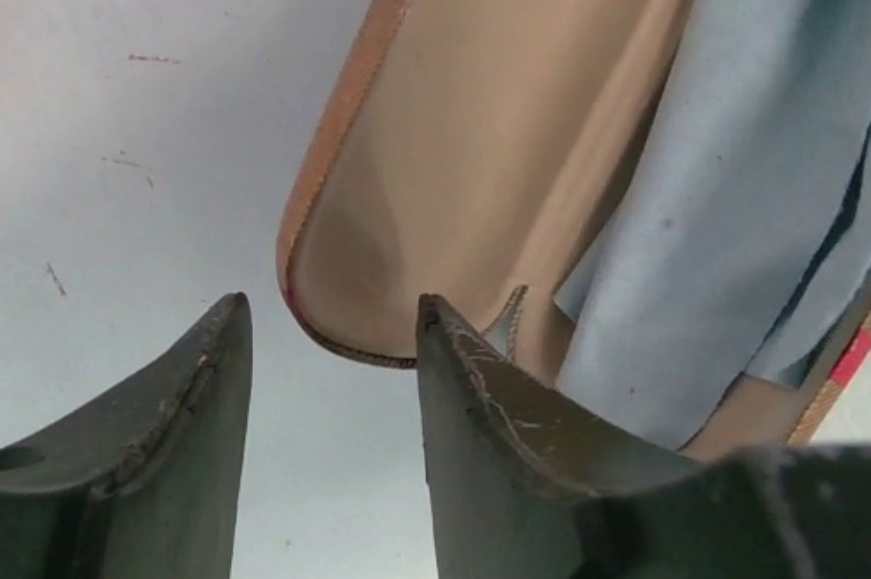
Estimate the distance between the camera and the pale blue cloth @ 810,96. Answer in inches.
Answer:
5.9in
Is the pale blue cloth @ 810,96 to the gripper's left or to its right?
Answer:
right
